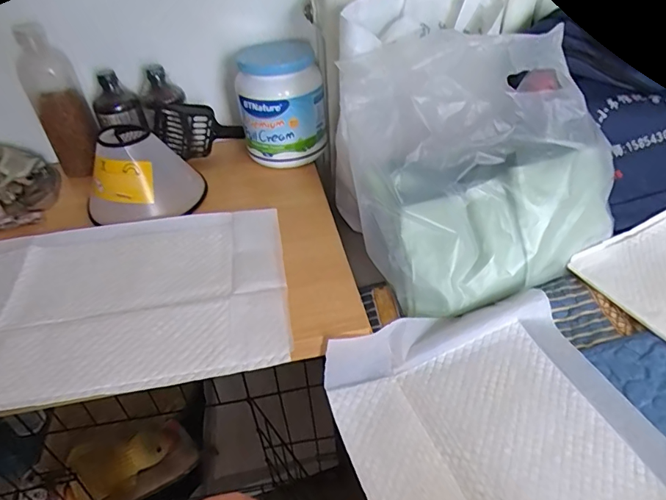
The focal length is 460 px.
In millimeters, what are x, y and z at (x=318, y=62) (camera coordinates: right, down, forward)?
(-25, -312, 762)

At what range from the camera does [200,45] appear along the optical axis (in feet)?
2.857

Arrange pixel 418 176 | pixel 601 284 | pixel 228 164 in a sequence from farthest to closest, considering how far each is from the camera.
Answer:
pixel 228 164 > pixel 601 284 > pixel 418 176

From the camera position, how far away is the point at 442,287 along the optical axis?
0.583m

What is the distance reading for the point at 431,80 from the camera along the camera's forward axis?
514mm

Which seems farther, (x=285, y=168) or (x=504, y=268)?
(x=285, y=168)

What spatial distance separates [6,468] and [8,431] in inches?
2.59

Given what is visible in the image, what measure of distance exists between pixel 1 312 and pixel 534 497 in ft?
1.985

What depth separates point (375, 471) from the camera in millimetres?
451

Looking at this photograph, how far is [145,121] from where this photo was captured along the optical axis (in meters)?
0.735

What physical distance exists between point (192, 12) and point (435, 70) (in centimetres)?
43.2

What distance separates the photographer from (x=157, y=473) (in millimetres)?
835

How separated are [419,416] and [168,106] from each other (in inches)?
24.10

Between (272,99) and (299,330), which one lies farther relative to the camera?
(272,99)

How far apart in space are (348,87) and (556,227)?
315 mm

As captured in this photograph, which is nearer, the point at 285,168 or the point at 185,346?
the point at 185,346

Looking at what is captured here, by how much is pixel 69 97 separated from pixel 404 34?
520mm

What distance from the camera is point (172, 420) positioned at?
91.4 centimetres

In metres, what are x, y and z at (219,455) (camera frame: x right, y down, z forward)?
(-0.213, 0.386, 0.862)

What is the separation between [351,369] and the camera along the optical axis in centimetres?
51.5

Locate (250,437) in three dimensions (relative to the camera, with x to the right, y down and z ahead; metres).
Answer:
(-0.152, 0.346, 0.845)

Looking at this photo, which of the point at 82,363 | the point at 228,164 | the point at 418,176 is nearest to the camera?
the point at 82,363

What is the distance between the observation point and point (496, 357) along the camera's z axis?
0.537m
